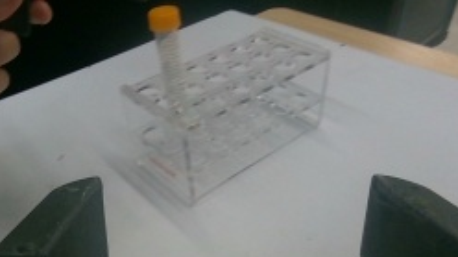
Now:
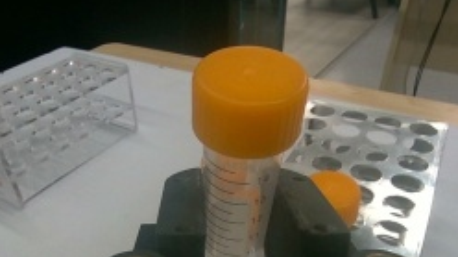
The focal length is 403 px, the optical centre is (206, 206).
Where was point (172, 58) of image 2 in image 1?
[351, 33]
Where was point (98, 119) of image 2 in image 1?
[284, 111]
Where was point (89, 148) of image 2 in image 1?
[265, 143]
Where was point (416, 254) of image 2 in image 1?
out of view
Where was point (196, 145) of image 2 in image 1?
[393, 156]
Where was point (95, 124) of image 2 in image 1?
[277, 116]
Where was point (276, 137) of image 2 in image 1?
moved
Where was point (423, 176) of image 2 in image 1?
out of view
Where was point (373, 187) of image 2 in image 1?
out of view
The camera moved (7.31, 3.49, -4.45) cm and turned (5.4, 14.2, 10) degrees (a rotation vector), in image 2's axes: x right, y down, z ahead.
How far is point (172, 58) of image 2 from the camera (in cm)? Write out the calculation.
Same point in image 1: (351, 33)
Lens distortion: small
With the camera's turn undone = (351, 33) rotated by (-5.4, -14.2, -10) degrees = (217, 71)
Disparity in x = 217 − 172 = 45 px
Pixels from centre = 217 − 206 = 11 px
Depth = (focal length × move right − pixels from centre × move ahead) / disparity = (403 × 7.31 − 11 × (-4.45)) / 45 = (2945.93 − (-48.95)) / 45 = 2994.88 / 45 = 66.6 cm
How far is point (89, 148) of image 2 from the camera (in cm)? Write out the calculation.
Same point in image 1: (265, 143)
Lens distortion: small
With the camera's turn undone = (265, 143) rotated by (-5.4, -14.2, -10) degrees = (156, 181)
Disparity in x = 156 − 89 = 67 px
Pixels from centre = 156 − 206 = -50 px
Depth = (focal length × move right − pixels from centre × move ahead) / disparity = (403 × 7.31 − (-50) × (-4.45)) / 67 = (2945.93 − 222.5) / 67 = 2723.43 / 67 = 40.6 cm
